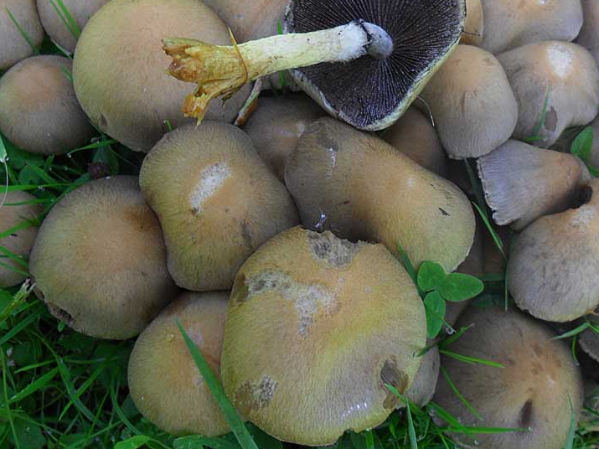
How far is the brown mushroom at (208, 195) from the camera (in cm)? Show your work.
Edges: (158, 141), (247, 258)
Actual size ≈ 6.3 cm
Size in pixels = √((247 − 158)² + (258 − 141)²) = 147 px
Focal length ≈ 590 px
Distance from the camera = focal length × actual size ÷ size in pixels = 590 × 6.3 ÷ 147 = 25.3 cm
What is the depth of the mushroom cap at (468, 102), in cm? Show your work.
Edges: (453, 51), (499, 146)
Actual size ≈ 5.2 cm
Size in pixels = √((499 − 453)² + (146 − 51)²) = 106 px
Distance from the camera = focal length × actual size ÷ size in pixels = 590 × 5.2 ÷ 106 = 28.9 cm
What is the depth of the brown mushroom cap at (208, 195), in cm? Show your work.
Edges: (158, 141), (247, 258)
Actual size ≈ 6.3 cm
Size in pixels = √((247 − 158)² + (258 − 141)²) = 147 px
Distance from the camera = focal length × actual size ÷ size in pixels = 590 × 6.3 ÷ 147 = 25.3 cm
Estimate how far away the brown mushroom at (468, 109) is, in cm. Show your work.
Edges: (455, 47), (503, 143)
Actual size ≈ 5.3 cm
Size in pixels = √((503 − 455)² + (143 − 47)²) = 107 px
Distance from the camera = focal length × actual size ÷ size in pixels = 590 × 5.3 ÷ 107 = 29.2 cm
